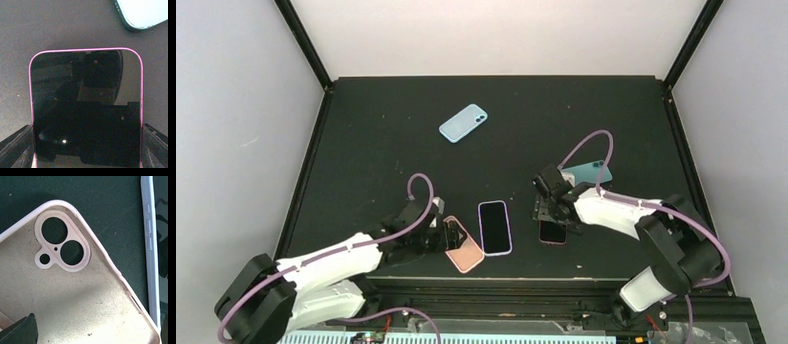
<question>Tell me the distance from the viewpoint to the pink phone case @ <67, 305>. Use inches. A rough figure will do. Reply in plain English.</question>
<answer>About 5 inches from the camera.</answer>
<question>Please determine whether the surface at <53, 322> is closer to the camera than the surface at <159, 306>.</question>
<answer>yes</answer>
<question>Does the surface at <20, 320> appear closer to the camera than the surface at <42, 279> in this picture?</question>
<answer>yes</answer>
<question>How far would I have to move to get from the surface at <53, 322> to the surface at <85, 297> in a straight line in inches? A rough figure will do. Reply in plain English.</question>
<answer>Looks like 1 inch.</answer>
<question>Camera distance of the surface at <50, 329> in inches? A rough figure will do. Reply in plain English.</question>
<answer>Maybe 4 inches.</answer>
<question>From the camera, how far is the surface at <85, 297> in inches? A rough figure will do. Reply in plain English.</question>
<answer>The camera is 5 inches from the surface at <85, 297>.</answer>
